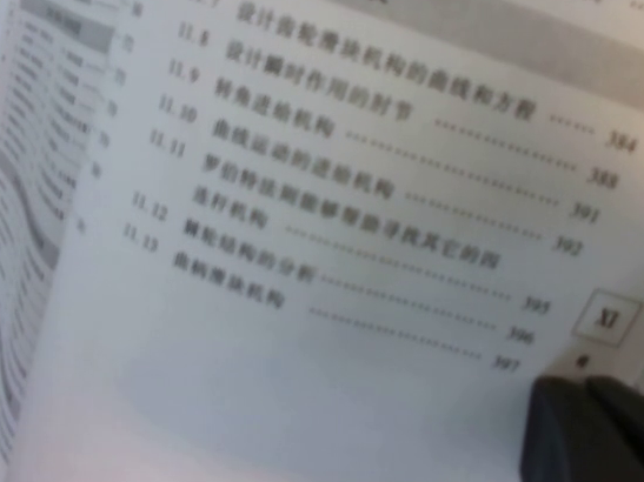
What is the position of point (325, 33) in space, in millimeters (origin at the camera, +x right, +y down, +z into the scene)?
(1, -32, 112)

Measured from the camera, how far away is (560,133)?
11.2cm

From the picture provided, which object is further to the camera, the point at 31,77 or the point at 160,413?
the point at 31,77

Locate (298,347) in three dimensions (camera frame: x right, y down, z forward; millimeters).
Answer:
(-4, 19, 124)

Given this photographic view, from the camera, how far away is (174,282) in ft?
0.411

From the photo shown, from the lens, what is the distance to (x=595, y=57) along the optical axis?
10.9 cm

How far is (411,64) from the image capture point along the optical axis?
111mm

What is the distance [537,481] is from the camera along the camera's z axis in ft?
0.369

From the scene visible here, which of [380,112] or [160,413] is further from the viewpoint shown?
[160,413]

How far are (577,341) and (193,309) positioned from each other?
0.065 meters

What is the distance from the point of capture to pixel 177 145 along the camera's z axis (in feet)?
0.395

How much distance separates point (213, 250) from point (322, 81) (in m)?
0.034

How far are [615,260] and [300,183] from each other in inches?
2.03

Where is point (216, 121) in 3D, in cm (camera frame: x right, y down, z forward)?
(-1.8, -2.0, 11.8)

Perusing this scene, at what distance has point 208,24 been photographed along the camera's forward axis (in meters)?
0.116

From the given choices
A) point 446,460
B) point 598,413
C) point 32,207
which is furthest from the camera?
point 32,207

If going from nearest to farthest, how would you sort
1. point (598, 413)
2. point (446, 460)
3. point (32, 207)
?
point (598, 413) < point (446, 460) < point (32, 207)

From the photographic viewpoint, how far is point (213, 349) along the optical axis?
0.417ft

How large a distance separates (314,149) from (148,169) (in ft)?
0.098

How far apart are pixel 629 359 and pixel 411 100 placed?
2.19 inches

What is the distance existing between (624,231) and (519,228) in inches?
0.63

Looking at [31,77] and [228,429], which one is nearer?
[228,429]

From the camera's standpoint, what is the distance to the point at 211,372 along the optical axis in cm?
12.8
